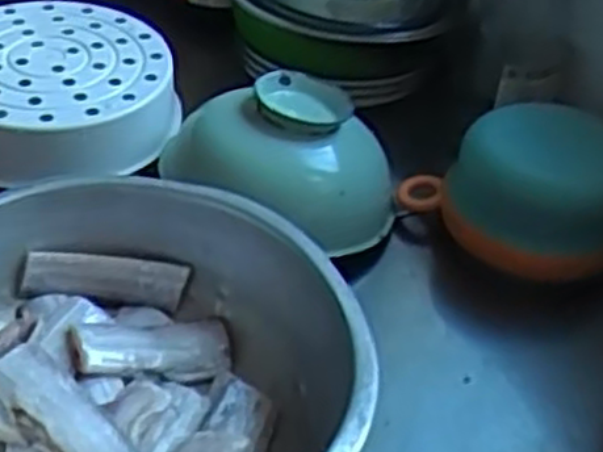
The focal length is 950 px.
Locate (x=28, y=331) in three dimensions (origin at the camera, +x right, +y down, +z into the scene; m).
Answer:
(-0.162, 0.063, 0.553)

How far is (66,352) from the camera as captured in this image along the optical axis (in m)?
0.549

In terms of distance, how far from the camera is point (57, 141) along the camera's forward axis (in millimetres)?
670

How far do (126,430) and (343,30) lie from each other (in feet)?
1.353

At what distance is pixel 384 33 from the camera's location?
2.625ft

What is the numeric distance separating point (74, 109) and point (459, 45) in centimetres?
31.1

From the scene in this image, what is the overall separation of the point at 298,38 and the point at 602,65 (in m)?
0.233

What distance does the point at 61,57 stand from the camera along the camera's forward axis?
2.401 feet

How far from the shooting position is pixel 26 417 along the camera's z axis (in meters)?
0.513

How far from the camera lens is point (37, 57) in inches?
28.69

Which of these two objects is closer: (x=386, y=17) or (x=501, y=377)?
(x=501, y=377)

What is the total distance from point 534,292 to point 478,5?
22.1cm

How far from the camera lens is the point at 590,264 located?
0.702 m

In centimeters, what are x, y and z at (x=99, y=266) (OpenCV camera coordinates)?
(-12.8, 2.6, 59.7)

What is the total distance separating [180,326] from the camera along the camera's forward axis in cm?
58.3

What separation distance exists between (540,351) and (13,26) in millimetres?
475

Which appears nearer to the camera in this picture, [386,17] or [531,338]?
[531,338]

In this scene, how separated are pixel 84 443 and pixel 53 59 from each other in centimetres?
34.3

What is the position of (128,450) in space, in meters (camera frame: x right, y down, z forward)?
(-0.093, 0.120, 0.511)

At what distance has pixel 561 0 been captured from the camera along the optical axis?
2.427 ft
